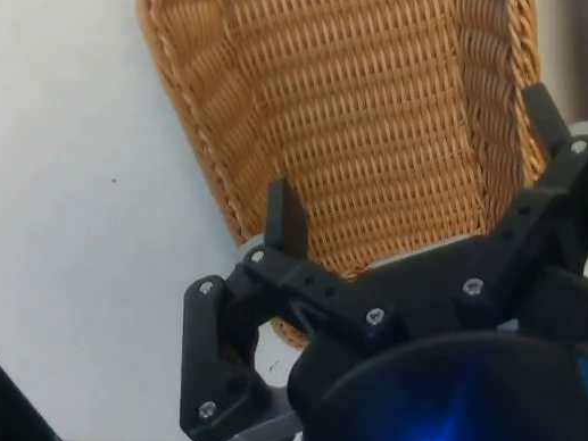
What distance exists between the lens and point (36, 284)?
0.564 m

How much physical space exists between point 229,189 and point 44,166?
152mm

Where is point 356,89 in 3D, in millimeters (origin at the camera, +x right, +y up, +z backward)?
(40, 84, -443)

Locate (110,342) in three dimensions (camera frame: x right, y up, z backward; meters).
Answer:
(-0.157, -0.106, -0.601)

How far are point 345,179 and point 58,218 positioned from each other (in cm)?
21.5

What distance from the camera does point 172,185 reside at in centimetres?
50.1

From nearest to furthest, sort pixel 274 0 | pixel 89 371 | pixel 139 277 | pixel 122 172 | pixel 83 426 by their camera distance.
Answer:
pixel 274 0 < pixel 122 172 < pixel 139 277 < pixel 89 371 < pixel 83 426

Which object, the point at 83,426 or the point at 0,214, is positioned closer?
the point at 0,214

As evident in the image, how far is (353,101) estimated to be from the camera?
449 mm

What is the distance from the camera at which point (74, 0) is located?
42.5 cm

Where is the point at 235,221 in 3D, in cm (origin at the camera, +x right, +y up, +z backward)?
(-3.7, 0.0, -44.2)

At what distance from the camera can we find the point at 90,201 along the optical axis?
1.682ft

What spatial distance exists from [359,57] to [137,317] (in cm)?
29.3

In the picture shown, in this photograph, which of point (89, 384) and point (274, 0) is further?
point (89, 384)

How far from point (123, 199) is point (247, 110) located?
0.127 meters

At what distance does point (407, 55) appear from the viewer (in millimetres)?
429

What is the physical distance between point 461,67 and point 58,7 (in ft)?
0.808

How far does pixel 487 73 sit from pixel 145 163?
0.237 m

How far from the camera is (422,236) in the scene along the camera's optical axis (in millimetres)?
507

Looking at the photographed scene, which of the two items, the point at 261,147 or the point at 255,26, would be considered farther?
the point at 261,147

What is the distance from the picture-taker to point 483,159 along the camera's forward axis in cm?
46.2

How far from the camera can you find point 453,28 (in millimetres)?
418

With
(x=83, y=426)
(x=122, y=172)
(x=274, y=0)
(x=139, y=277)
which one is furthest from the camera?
(x=83, y=426)
